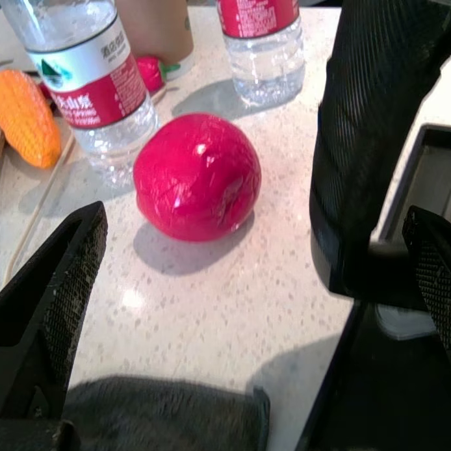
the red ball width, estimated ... 7.4 cm
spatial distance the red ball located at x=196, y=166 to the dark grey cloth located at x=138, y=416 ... 13.6 cm
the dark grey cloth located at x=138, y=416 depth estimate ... 21.2 cm
